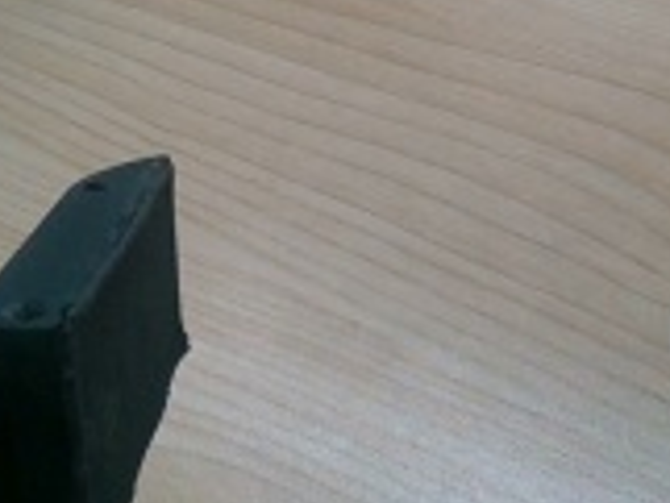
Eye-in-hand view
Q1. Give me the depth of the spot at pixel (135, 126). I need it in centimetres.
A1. approximately 23.1 centimeters

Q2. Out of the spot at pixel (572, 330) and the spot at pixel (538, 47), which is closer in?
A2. the spot at pixel (572, 330)

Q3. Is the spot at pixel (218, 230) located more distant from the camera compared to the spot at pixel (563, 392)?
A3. yep

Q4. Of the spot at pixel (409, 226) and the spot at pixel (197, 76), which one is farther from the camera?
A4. the spot at pixel (197, 76)

